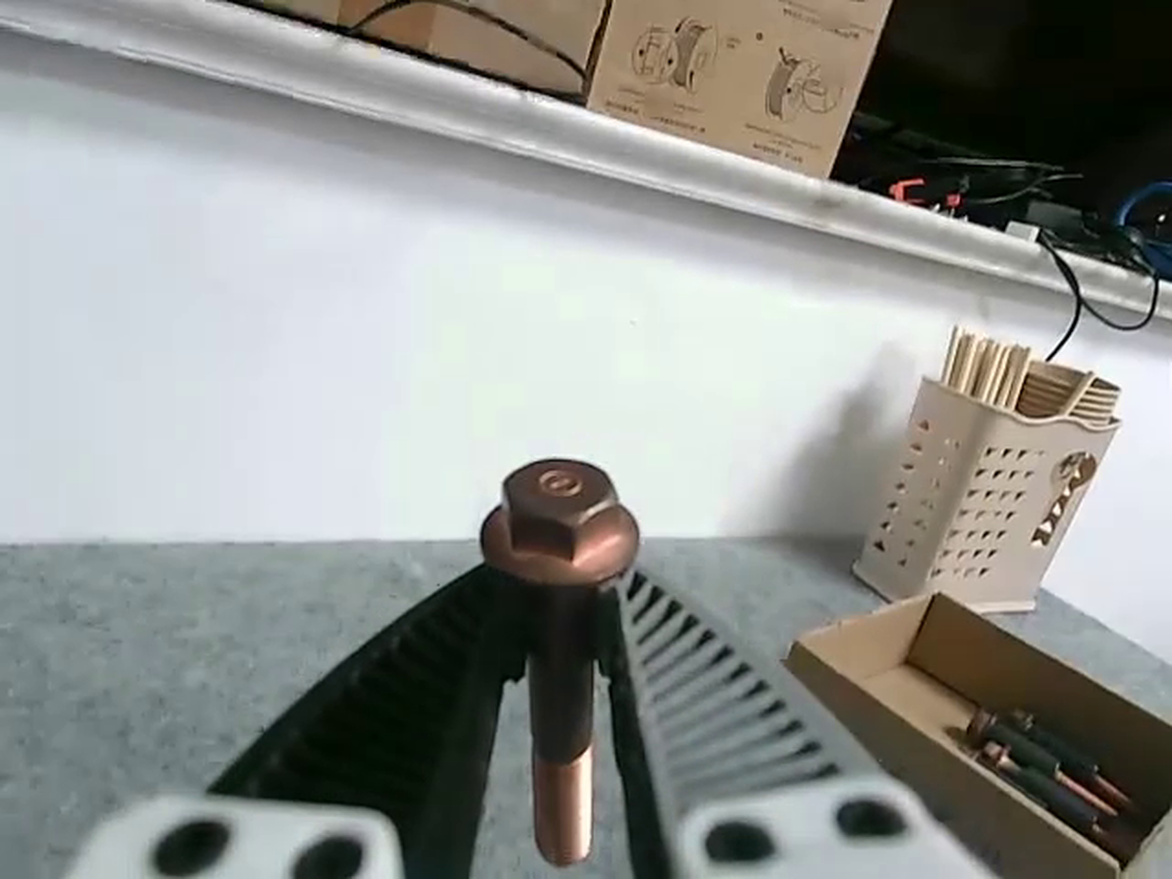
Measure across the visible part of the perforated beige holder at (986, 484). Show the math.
Actual size ~ 14.1 cm
Opposite edges: (892, 469), (1064, 532)
Apparent size = sqrt((1064 - 892)**2 + (532 - 469)**2) = 183 px
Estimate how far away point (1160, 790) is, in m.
0.407
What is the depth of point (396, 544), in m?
0.493
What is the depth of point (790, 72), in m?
0.545
